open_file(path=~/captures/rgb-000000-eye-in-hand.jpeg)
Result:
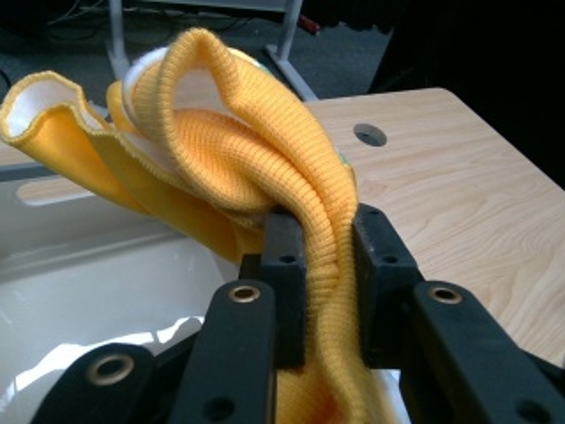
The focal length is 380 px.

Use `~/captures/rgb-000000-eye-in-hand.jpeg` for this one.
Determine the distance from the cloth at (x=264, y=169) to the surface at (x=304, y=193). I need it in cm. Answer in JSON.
{"value_cm": 1.2}

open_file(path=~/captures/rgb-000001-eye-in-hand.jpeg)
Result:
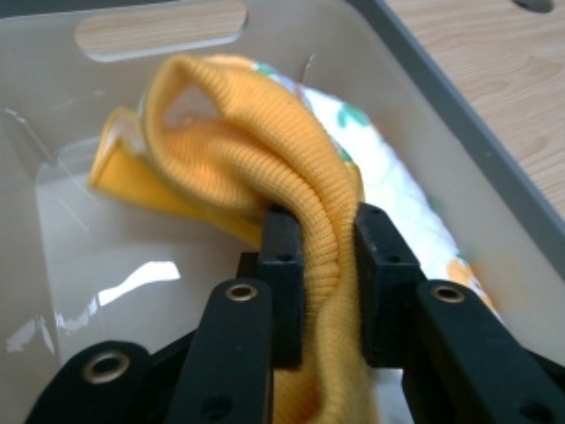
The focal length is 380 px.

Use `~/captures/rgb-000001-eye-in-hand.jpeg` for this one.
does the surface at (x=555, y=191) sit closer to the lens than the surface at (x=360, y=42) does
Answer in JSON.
{"value": false}

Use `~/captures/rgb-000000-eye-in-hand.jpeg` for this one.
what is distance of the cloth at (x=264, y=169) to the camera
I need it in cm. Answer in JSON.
{"value_cm": 9.4}

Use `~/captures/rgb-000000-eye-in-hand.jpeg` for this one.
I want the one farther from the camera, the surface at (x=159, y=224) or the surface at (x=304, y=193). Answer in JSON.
{"value": "surface at (x=159, y=224)"}

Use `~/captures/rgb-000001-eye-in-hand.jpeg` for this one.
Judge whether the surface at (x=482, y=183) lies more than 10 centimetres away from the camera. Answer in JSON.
{"value": true}

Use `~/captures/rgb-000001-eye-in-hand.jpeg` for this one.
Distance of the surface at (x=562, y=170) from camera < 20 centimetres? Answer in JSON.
{"value": false}

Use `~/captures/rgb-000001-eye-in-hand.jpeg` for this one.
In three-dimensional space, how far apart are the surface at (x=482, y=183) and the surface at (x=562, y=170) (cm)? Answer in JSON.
{"value_cm": 16.3}

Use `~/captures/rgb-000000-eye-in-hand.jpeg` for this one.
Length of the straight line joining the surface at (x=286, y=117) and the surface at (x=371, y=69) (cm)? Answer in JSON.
{"value_cm": 229.3}

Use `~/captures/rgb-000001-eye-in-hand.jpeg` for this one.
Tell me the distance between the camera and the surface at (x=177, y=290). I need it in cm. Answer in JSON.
{"value_cm": 19.4}

